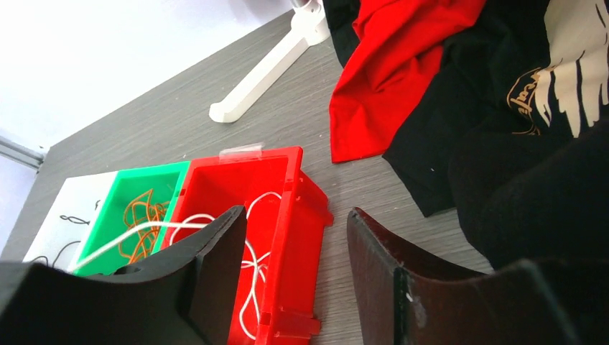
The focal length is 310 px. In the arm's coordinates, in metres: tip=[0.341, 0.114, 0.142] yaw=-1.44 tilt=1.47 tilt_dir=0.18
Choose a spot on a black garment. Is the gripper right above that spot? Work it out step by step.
Black garment: at (341, 25)
Where the gripper would land: (375, 277)
Offset right in the picture ≈ 0.007 m (as if seen from straight overhead; perspective puts the point's pixel left of the landing spot)
Offset up in the picture ≈ 0.309 m
Picture right, in the arm's axes = (cos(yaw), sin(yaw)) = (cos(-1.44), sin(-1.44)) = (0.130, -0.991)
Picture up, in the arm's axes = (-sin(yaw), cos(yaw)) = (0.991, 0.130)
Move = offset right × picture right + offset up × picture up = 0.007 × (0.130, -0.991) + 0.309 × (0.991, 0.130) = (0.307, 0.033) m
New position = tip + move = (0.341, 0.114) + (0.307, 0.033) = (0.648, 0.147) m
Length of the move = √(0.307² + 0.033²) = 0.309 m
Lined up (within 0.02 m)? 0.309 ≥ 0.02, so no
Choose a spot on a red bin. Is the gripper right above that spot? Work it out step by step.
Red bin: at (227, 181)
Where the gripper would land: (375, 277)
Offset right in the picture ≈ -0.115 m
Offset up in the picture ≈ 0.094 m
Picture right, in the arm's axes = (cos(yaw), sin(yaw)) = (cos(-1.44), sin(-1.44)) = (0.130, -0.991)
Picture up, in the arm's axes = (-sin(yaw), cos(yaw)) = (0.991, 0.130)
Move = offset right × picture right + offset up × picture up = -0.115 × (0.130, -0.991) + 0.094 × (0.991, 0.130) = (0.078, 0.126) m
New position = tip + move = (0.341, 0.114) + (0.078, 0.126) = (0.419, 0.240) m
Length of the move = √(0.078² + 0.126²) = 0.148 m
Lined up (within 0.02 m)? 0.148 ≥ 0.02, so no
